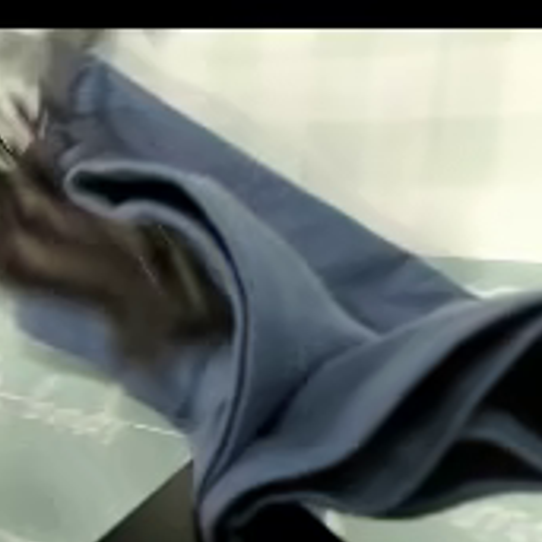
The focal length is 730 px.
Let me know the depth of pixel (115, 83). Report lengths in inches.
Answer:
21.1
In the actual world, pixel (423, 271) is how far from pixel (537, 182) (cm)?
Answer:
7.4
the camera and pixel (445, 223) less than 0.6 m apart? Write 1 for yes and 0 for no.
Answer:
1
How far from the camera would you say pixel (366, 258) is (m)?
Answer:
0.438
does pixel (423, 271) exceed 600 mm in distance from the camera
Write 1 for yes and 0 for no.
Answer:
0
